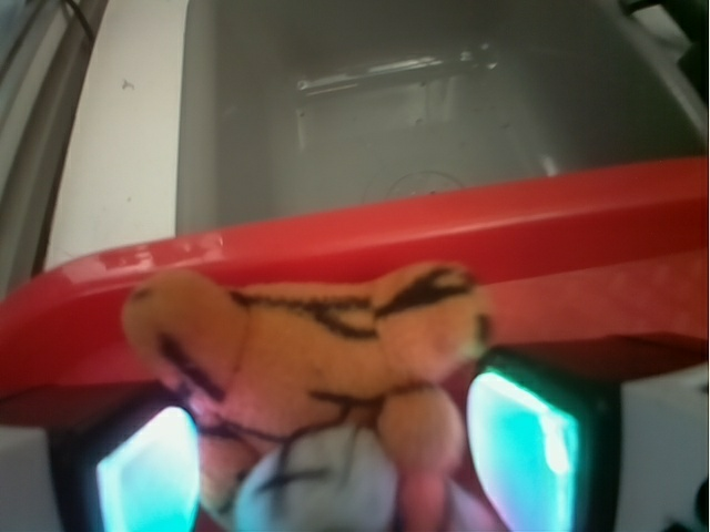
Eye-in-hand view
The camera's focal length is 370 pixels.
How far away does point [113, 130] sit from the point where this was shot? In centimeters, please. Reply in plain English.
Point [113, 130] has a depth from the camera of 12.4cm.
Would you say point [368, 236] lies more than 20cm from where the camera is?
no
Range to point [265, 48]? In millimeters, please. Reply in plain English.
Looking through the camera, point [265, 48] is about 170mm away.
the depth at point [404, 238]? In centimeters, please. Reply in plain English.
From where the picture was taken, point [404, 238] is about 7.3cm away.
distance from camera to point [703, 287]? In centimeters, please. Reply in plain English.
Relative to the camera, point [703, 287] sits at a depth of 7.7cm.
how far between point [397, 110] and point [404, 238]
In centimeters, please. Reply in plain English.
A straight line from point [397, 110] to point [404, 238] would be 12.7cm long.
